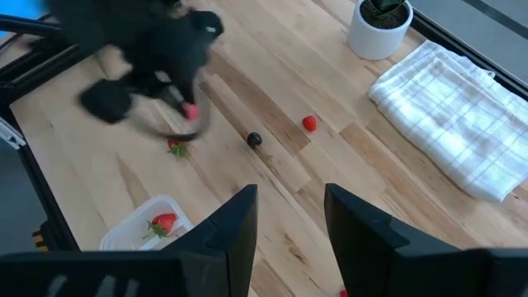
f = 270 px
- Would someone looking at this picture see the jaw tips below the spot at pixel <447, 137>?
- Yes.
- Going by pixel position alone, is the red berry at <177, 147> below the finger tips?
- No.
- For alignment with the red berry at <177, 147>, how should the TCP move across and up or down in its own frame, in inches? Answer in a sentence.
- In the end effector's frame, pointing the fingers straight at the red berry at <177, 147> calls for a shift of 6.7 in to the left and 4.1 in down.
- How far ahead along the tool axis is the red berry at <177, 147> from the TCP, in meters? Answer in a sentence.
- The red berry at <177, 147> lies ahead of the gripper tips, along the gripper axis, by 0.341 m.
